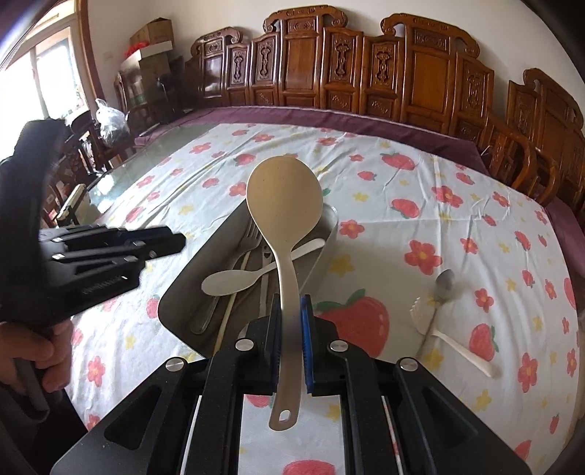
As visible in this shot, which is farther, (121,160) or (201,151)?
(121,160)

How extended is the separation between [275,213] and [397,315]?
177 millimetres

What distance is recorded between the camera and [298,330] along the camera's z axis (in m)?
0.109

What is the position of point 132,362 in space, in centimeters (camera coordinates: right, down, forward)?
(-19.3, 14.2, 19.7)

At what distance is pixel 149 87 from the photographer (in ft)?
3.836

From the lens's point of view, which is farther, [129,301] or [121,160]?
[121,160]

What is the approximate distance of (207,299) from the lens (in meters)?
0.252

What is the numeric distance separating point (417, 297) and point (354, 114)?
105.9cm

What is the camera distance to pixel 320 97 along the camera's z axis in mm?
1043

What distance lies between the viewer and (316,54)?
0.894 meters

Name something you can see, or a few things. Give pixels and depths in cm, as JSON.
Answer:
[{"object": "small metal spoon", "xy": [444, 283], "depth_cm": 22.6}, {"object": "beige rice paddle", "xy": [283, 208], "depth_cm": 14.8}, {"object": "white plastic fork", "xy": [466, 352], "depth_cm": 17.5}]

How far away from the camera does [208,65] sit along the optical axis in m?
1.196

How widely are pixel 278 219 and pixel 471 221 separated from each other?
1.176 ft

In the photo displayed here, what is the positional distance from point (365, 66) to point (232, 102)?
0.920 meters

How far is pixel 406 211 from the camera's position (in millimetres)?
325

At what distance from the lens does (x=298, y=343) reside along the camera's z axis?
0.347 feet

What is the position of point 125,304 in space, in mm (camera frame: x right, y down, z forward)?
(-237, 83, 251)

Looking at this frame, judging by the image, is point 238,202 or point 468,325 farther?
point 238,202
